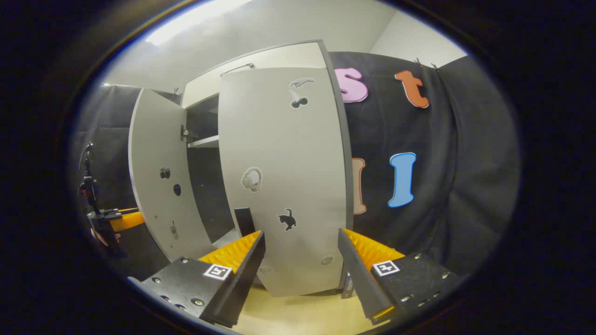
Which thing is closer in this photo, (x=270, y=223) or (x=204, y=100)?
(x=270, y=223)

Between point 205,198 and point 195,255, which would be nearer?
point 195,255

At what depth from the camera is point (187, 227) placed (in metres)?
0.36

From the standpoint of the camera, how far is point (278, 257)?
33.8cm

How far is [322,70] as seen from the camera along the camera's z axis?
11.51 inches

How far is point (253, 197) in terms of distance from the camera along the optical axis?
314 mm

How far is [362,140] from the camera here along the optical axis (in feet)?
1.98

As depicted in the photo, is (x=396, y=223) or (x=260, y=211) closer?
(x=260, y=211)

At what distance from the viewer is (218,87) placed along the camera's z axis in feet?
1.14

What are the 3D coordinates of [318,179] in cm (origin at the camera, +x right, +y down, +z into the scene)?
(4.1, 2.2, 31.9)

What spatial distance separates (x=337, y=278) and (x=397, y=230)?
0.51 meters

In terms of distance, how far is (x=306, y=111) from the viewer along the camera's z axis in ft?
0.99

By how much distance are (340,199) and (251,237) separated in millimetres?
243

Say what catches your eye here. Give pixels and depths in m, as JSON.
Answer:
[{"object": "inner shelf", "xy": [202, 141], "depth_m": 0.418}, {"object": "drawer", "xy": [251, 74], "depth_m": 0.277}]

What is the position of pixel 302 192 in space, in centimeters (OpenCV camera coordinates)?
(0.8, 5.3, 32.0)

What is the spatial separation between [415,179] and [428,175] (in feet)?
0.29

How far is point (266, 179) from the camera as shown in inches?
12.27

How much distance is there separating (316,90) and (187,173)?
1.609 feet
